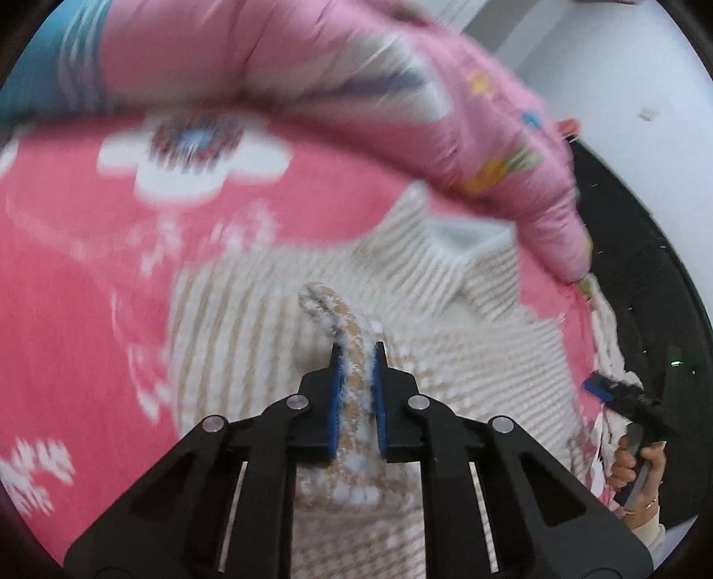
> Please tell me the depth of the point at (x=534, y=103) as seen from the camera. (Unit: cm)
48cm
> How far is the point at (x=534, y=103) from the point at (x=372, y=128) in cm?
49cm
> Taking 3cm as the threshold, is the point at (x=223, y=454) beyond it from the camera?
yep
> How do the point at (x=492, y=413) and the point at (x=582, y=217) compare, which is closer to the camera?
the point at (x=492, y=413)
> Figure out whether the point at (x=372, y=128) or the point at (x=342, y=202) is nearer the camera.
the point at (x=342, y=202)
